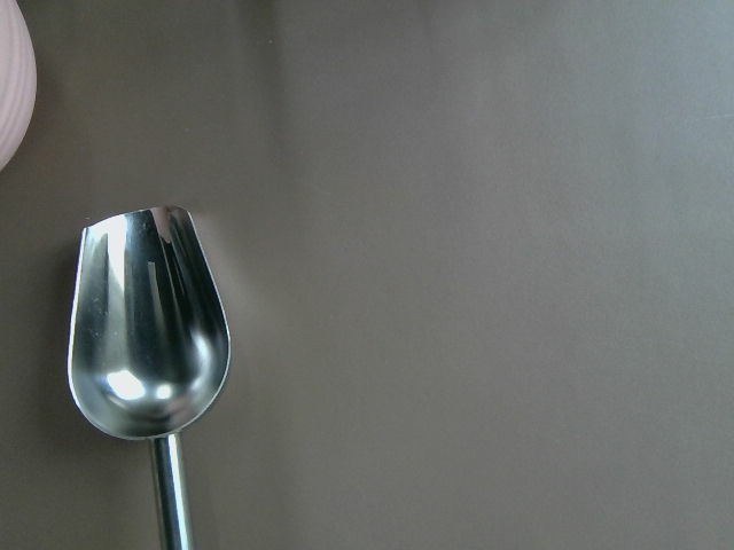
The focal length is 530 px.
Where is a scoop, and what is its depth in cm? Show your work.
Pixel: (149, 345)
Endpoints: (68, 378), (226, 378)
Size in the image = 226 - 68 = 158 px
True size ~ 9.2 cm
Depth = focal length * true size / size in the image = 530 * 9.2 / 158 = 30.9 cm
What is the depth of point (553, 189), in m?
0.363
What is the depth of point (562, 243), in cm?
36.1
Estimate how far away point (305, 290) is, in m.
0.357
